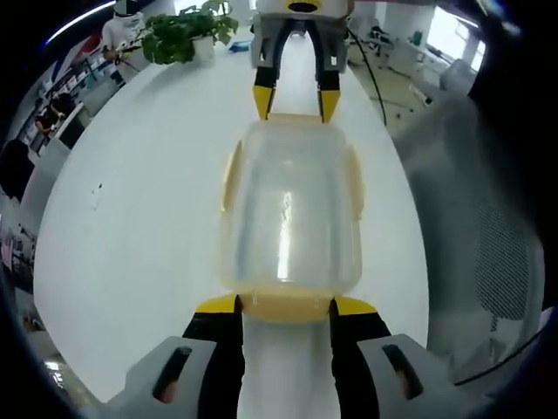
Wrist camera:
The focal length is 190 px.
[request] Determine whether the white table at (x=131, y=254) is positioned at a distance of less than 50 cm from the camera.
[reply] yes
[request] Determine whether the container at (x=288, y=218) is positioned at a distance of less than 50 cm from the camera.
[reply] yes
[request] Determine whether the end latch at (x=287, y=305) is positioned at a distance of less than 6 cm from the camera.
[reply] no
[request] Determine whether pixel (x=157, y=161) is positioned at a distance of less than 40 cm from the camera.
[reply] yes
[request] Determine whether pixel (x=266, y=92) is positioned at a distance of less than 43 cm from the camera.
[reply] yes
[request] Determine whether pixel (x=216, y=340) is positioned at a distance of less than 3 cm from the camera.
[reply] no
